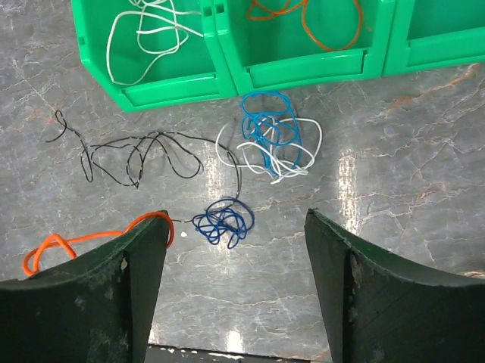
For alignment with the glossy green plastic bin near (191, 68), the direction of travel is left.
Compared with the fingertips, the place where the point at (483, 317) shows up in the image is lower.
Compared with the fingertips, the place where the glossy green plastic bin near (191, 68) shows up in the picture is higher.
